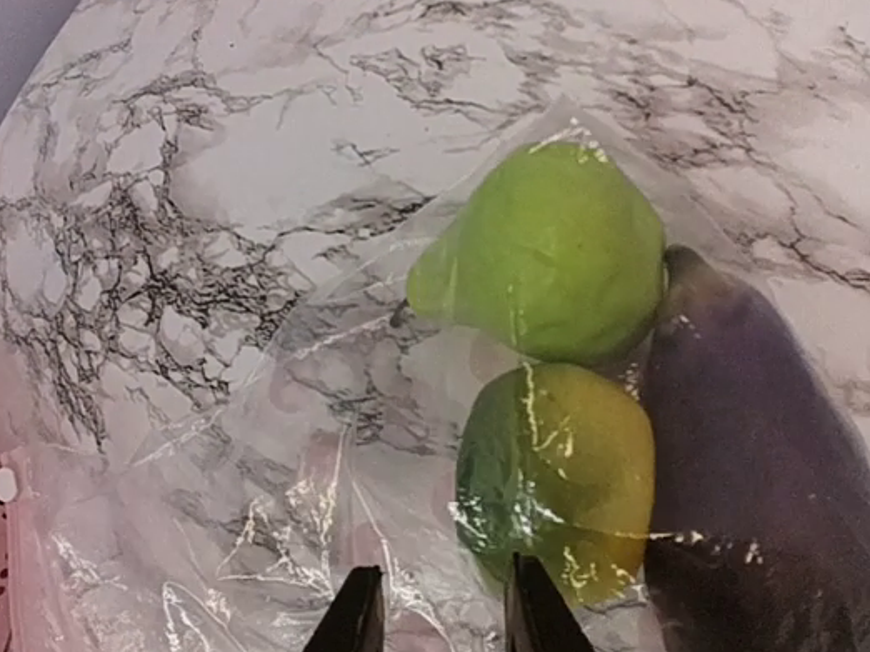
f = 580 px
So in this frame, is the gripper off to the left or the right of the dark purple eggplant?
left
To bring the dark purple eggplant to the green pear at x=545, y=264, should the robot move it toward the left or the right side of the image?
left
To get to the dark purple eggplant, does the green pear need to travel up or down in the frame?
down
